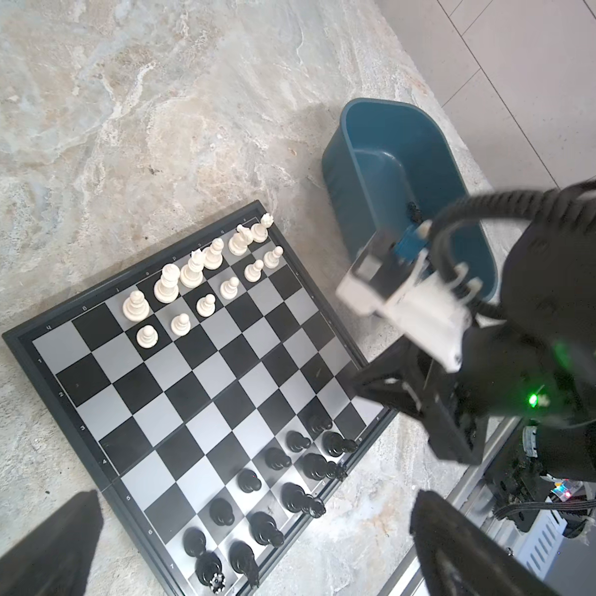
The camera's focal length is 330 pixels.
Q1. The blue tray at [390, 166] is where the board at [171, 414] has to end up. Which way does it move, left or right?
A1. Right

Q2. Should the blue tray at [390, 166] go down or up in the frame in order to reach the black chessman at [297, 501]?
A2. Down

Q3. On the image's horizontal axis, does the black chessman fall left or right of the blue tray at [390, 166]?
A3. Left

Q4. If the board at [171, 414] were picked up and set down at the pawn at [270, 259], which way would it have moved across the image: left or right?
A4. Right

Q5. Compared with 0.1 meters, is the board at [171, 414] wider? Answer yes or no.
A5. Yes

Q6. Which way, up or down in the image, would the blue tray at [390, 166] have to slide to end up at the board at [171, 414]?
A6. Down

